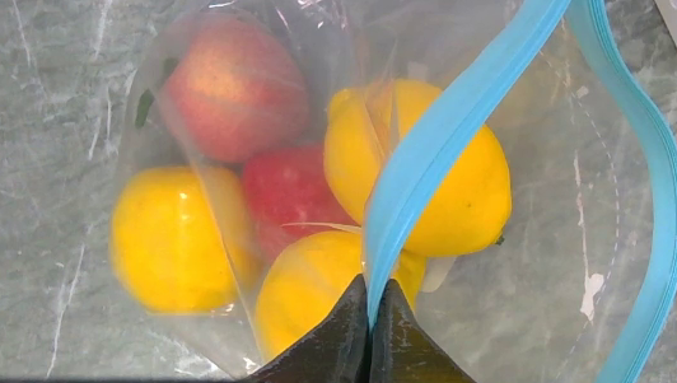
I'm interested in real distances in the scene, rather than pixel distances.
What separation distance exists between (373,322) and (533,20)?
0.078 meters

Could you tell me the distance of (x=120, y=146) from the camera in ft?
1.079

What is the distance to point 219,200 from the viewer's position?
0.268m

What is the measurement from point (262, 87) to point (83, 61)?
0.381ft

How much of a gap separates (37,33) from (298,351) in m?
0.303

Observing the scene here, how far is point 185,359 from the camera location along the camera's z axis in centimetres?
33.5

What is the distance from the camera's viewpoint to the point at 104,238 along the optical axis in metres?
0.330

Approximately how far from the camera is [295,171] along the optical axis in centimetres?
27.1

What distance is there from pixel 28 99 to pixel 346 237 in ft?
0.701

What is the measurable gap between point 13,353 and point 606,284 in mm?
365

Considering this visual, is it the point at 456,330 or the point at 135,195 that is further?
the point at 456,330

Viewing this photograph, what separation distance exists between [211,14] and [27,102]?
0.113 metres

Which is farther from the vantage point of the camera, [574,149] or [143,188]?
[574,149]

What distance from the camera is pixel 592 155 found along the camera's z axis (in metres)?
0.341

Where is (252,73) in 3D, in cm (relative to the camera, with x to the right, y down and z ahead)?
(-4.1, -5.7, 27.8)

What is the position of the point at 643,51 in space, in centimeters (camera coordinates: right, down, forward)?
(19.8, -9.2, 34.1)

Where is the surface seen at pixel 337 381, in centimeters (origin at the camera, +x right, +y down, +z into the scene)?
(0.0, 2.7, 7.8)

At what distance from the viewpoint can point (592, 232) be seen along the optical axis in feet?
1.126

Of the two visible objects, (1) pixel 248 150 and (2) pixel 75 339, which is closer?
(1) pixel 248 150

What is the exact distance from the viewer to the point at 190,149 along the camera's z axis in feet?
0.906

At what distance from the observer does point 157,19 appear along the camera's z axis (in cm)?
32.7
